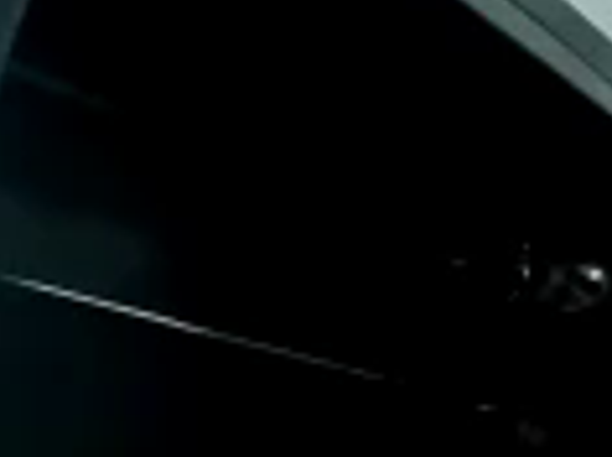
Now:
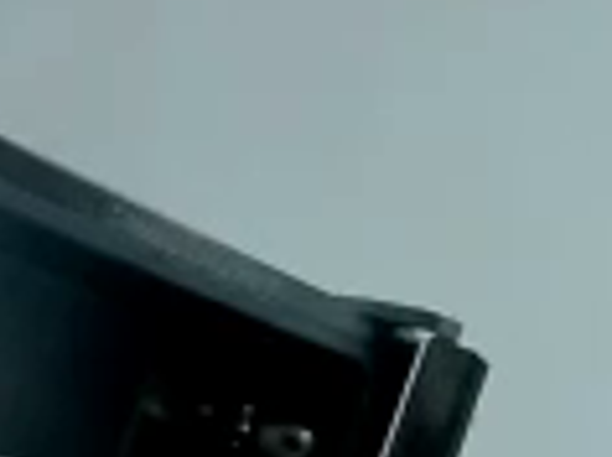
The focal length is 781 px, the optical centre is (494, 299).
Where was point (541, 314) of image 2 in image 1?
out of view
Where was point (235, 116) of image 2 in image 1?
out of view
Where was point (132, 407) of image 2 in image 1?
[303, 297]
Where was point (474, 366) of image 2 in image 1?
out of view
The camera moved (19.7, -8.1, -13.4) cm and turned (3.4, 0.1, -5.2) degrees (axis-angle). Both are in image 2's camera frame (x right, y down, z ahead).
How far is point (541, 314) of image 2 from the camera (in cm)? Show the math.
Same point in image 1: out of view, so can't triangulate
Depth: about 132.9 cm
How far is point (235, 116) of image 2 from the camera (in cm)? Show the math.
Same point in image 1: out of view, so can't triangulate
Depth: about 113.8 cm
